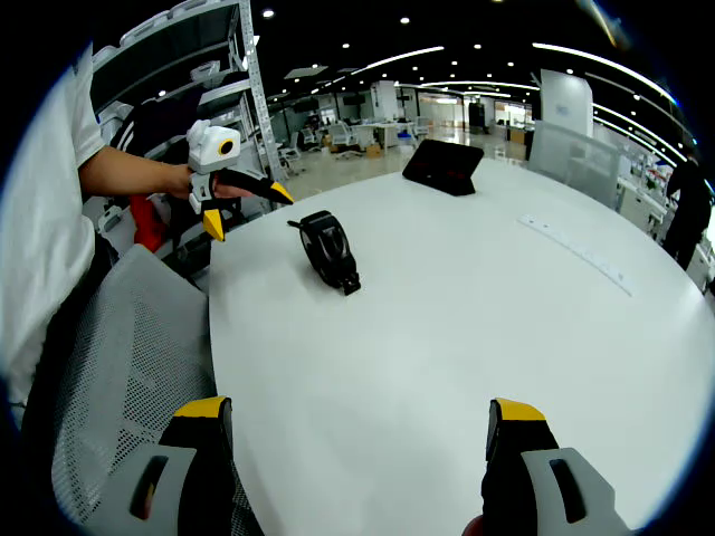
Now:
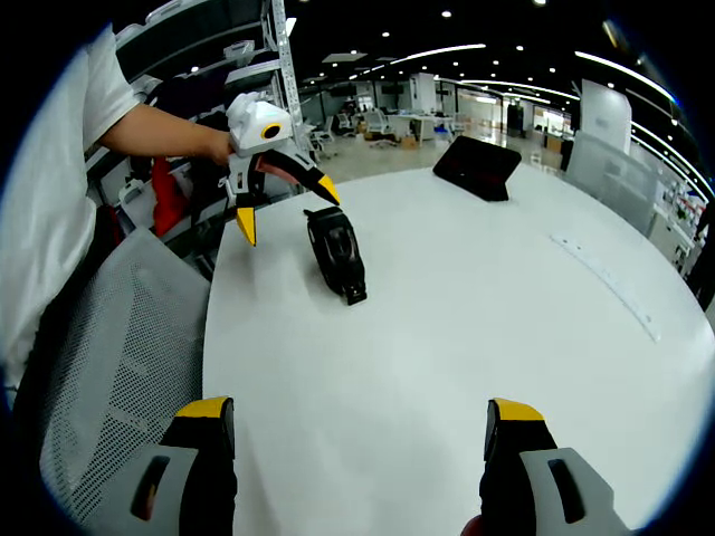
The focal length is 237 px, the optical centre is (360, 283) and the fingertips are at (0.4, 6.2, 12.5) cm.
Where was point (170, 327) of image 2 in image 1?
[174, 341]
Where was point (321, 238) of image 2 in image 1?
[315, 238]
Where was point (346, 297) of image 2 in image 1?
[343, 288]
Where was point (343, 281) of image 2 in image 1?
[338, 275]
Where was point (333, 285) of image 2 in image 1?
[329, 279]
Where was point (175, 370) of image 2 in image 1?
[184, 382]
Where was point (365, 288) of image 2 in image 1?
[359, 279]
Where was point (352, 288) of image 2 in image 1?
[346, 280]
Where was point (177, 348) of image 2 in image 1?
[183, 362]
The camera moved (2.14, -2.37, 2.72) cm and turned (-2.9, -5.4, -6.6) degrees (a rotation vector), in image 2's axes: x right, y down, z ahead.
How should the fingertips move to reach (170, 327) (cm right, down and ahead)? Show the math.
Same point in image 1: (174, 341)
Lens distortion: too large to triangulate
Estimated depth ~ 22.4 cm
Right of the camera ~ -24.1 cm
Down from the camera ~ 5.6 cm
From the fingertips = (right, down, depth) - fingertips = (-24.1, 5.6, 22.4) - (0.4, 6.2, 12.5) = (-24.5, -0.6, 9.9) cm
If I closed now, would that point be between the fingertips? no
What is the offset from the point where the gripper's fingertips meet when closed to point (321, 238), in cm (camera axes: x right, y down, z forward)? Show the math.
Same point in image 1: (315, 238)
Lens distortion: small
With the camera's turn undone = (315, 238) rotated by (2.9, 5.4, 6.6) degrees = (344, 222)
Shift in x = 344 - 321 = 23 px
Pixels from centre = 344 - 360 = -16 px
Depth = (focal length * move right - pixels from centre * move ahead) / shift = (237 * 2.14 - (-16) * 2.72) / 23 = (507.18 - (-43.52)) / 23 = 550.7 / 23 = 23.9 cm
Right of the camera ~ -4.1 cm
Down from the camera ~ -4.7 cm
From the fingertips = (right, down, depth) - fingertips = (-4.1, -4.7, 23.9) - (0.4, 6.2, 12.5) = (-4.5, -10.9, 11.4) cm
If I closed now, would that point be between the fingertips? no
